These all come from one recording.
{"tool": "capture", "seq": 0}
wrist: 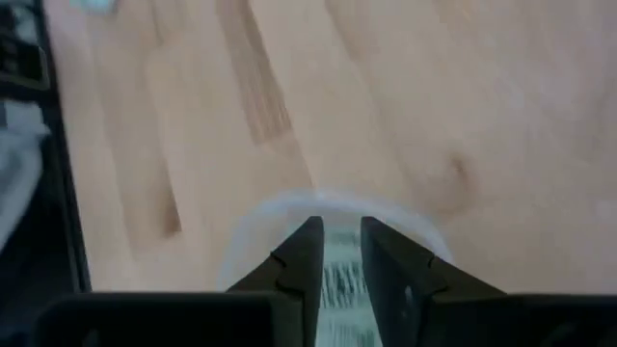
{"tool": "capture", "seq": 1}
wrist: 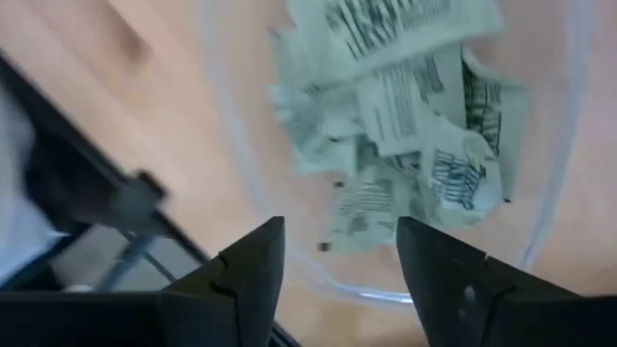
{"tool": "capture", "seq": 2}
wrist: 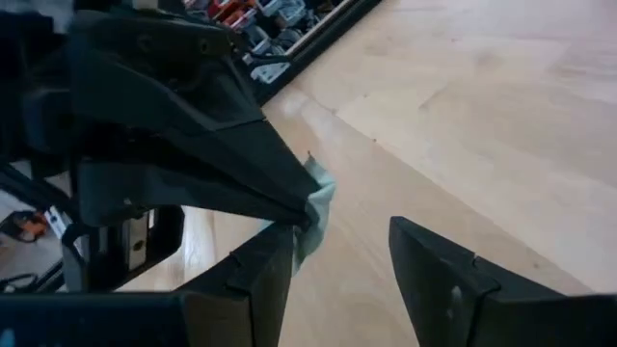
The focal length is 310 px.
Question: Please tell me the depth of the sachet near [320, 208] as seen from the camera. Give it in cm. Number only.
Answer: 10.2

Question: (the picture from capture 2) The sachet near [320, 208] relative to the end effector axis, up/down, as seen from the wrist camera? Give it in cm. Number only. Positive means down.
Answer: -1.0

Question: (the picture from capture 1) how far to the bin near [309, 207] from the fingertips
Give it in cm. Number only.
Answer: 7.5

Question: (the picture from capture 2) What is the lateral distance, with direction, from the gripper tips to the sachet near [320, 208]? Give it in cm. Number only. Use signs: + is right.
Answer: -0.7

